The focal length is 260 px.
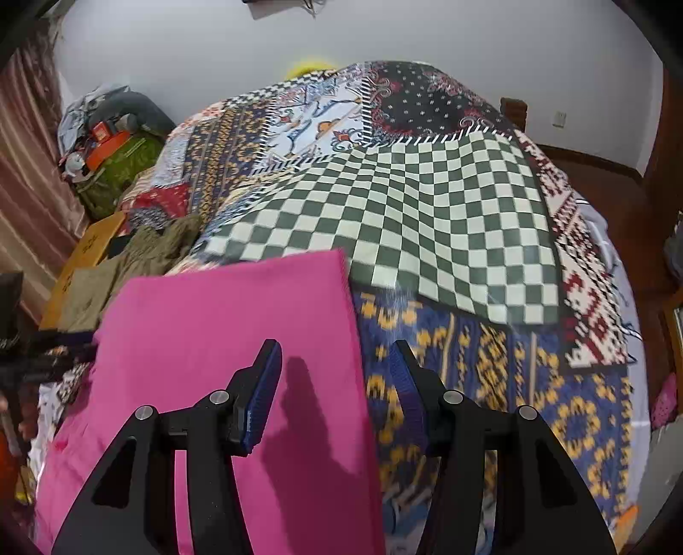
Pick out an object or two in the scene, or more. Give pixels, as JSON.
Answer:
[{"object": "green bag", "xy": [115, 170]}]

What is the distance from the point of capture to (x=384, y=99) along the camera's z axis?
0.290 m

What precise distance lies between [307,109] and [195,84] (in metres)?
1.142

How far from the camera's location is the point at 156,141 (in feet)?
3.779

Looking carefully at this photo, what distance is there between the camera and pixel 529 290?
0.496ft

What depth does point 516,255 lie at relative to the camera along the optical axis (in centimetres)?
16.2

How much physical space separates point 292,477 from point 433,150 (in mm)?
297

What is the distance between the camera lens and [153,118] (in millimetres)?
990

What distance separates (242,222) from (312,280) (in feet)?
0.244

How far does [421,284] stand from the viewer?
0.159 metres

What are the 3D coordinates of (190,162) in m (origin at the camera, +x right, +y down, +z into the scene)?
(-0.284, -0.240, 0.425)

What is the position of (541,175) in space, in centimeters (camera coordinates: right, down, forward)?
(19.7, -10.3, 17.6)

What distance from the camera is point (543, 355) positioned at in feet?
0.435

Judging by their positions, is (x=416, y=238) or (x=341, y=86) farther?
(x=341, y=86)

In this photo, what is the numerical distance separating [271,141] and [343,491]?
462 mm

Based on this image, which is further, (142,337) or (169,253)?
(169,253)

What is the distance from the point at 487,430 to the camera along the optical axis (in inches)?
2.39

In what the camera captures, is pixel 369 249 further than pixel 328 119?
No
